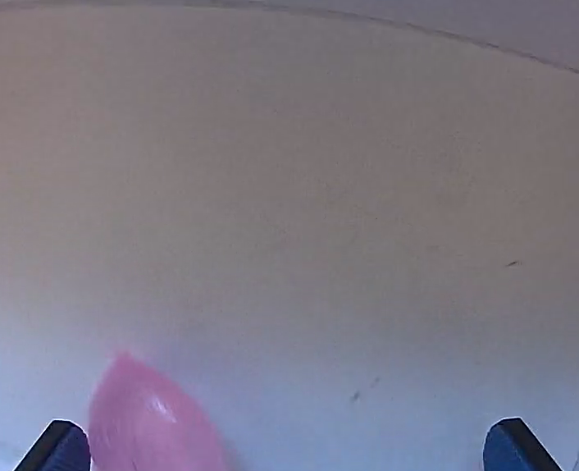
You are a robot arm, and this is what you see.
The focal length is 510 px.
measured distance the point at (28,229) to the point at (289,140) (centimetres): 7.2
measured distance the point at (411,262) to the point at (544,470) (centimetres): 5.9
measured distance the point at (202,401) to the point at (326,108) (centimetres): 8.1
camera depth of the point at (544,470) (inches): 3.4
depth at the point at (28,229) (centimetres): 12.1
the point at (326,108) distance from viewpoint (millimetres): 115
